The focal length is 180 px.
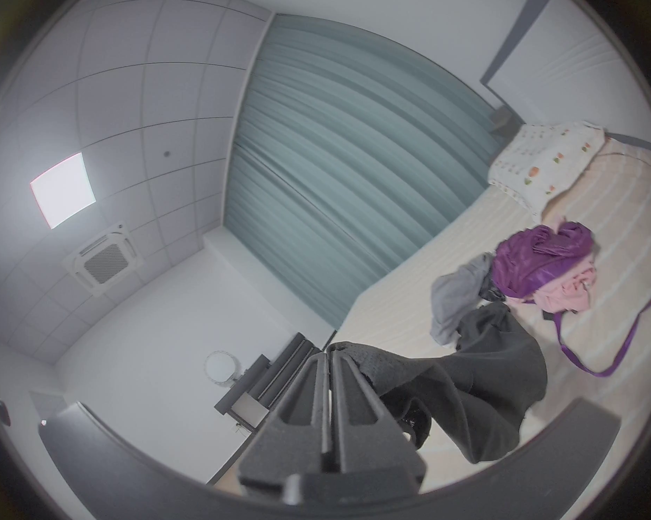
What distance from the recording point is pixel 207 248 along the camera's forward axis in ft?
9.863

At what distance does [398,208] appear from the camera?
1.508 m

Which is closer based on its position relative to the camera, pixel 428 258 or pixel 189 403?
pixel 428 258

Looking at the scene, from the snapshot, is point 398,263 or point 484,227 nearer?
point 484,227

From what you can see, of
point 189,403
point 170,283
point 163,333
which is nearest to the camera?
point 189,403

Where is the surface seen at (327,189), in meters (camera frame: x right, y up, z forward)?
(0.023, 0.707, 1.758)

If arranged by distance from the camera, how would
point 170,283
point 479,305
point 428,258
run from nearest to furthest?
point 479,305
point 428,258
point 170,283

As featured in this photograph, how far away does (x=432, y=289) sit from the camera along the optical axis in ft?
1.808

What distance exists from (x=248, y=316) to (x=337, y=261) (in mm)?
1848

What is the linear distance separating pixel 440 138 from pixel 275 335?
3.313 meters

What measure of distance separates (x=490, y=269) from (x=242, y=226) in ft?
10.284

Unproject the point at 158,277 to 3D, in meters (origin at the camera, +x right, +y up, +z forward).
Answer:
(-2.883, -0.292, 2.408)

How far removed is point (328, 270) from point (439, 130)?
189.8cm

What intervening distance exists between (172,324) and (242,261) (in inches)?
61.28

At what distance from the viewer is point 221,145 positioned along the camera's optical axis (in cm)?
193.0

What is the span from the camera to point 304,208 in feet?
6.634

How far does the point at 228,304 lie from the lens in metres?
2.798

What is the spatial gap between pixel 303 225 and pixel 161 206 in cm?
187.4

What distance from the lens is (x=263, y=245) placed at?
280.3cm

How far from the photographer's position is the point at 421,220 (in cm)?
144.9

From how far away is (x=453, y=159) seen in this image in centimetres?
108.6

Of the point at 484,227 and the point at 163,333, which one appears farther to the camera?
the point at 163,333

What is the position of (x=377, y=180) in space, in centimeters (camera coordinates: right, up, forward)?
(45.2, 69.1, 147.2)
